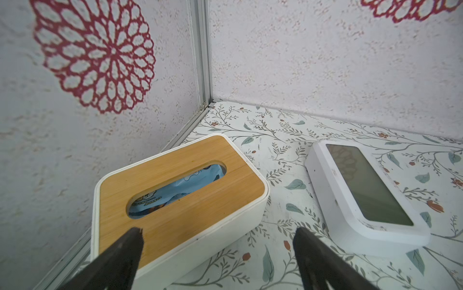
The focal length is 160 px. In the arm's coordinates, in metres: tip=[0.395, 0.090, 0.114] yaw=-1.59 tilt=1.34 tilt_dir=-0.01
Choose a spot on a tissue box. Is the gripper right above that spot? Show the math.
Tissue box: at (192, 228)
Where the gripper would land: (228, 283)
Error right in the image ~ -0.031 m
Error up in the image ~ 0.028 m
Image right, in the arm's axes = (cos(yaw), sin(yaw)) = (cos(-1.59), sin(-1.59)) = (-0.019, -1.000)
Image up, in the arm's axes = (-sin(yaw), cos(yaw)) = (1.000, -0.019)
Move = error right * image right + error up * image up = -0.031 * (-0.019, -1.000) + 0.028 * (1.000, -0.019) = (0.029, 0.030) m
New position = tip + move = (0.395, 0.090) + (0.029, 0.030) = (0.424, 0.120) m
Length of the move = sqrt(0.029**2 + 0.030**2) = 0.042 m
Lined up (within 0.02 m)? 0.042 >= 0.02, so no
